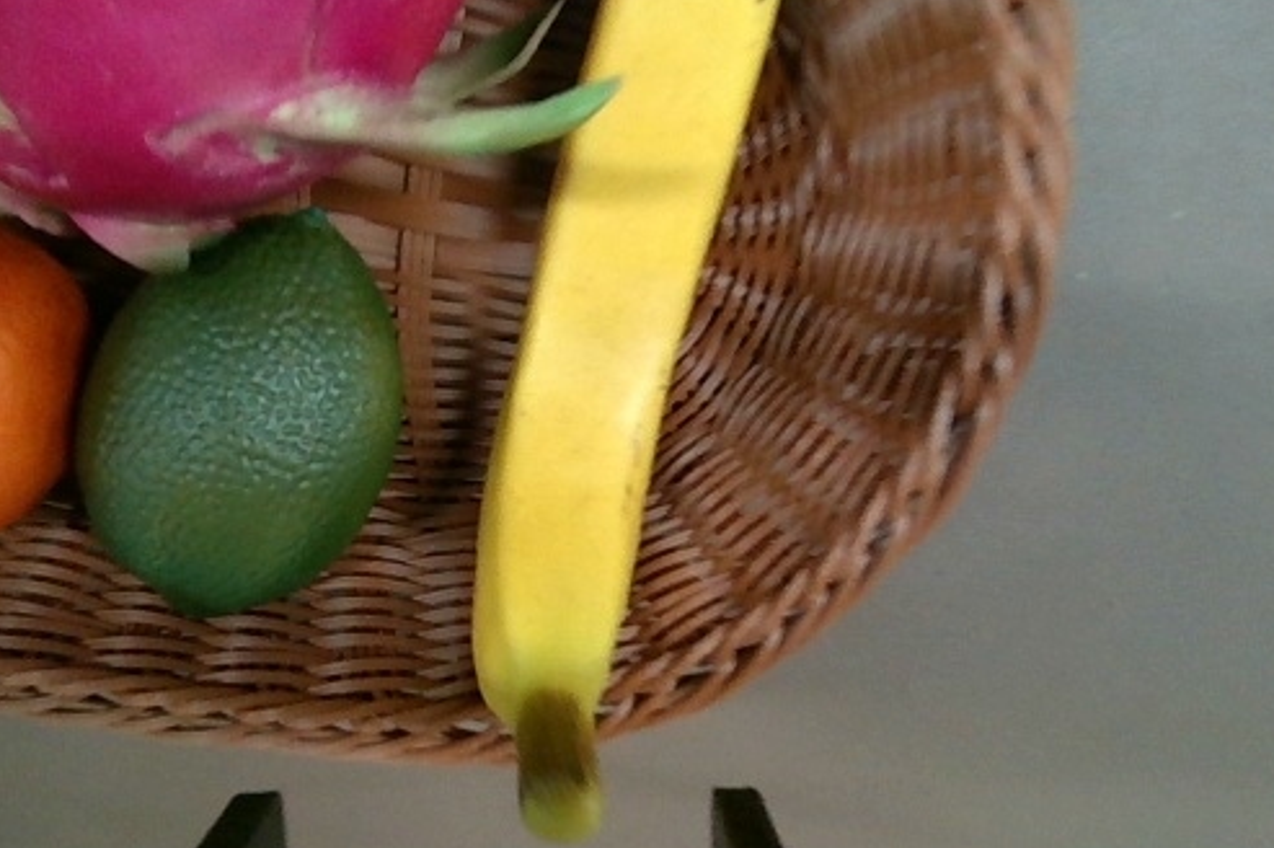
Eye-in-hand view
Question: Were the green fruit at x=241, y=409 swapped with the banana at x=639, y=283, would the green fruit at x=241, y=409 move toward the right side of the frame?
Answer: yes

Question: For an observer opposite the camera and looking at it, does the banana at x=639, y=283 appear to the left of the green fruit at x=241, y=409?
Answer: yes

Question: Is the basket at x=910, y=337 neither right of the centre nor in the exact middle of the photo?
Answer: no

